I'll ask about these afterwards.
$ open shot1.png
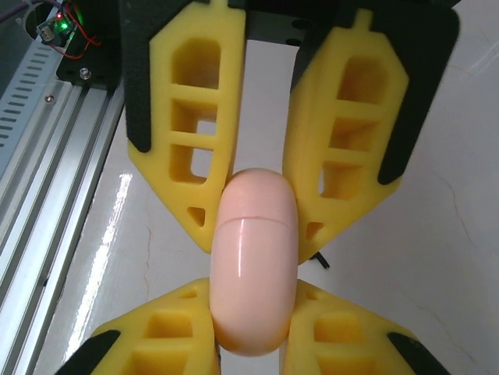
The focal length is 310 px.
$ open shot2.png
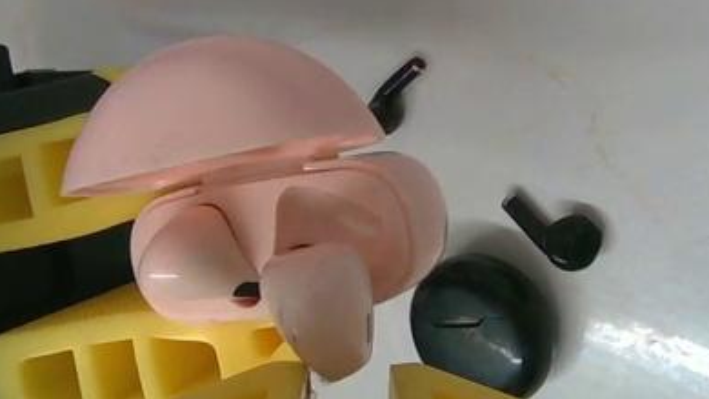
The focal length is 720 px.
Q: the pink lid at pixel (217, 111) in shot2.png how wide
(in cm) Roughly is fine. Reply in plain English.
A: About 2 centimeters, judging by the image.
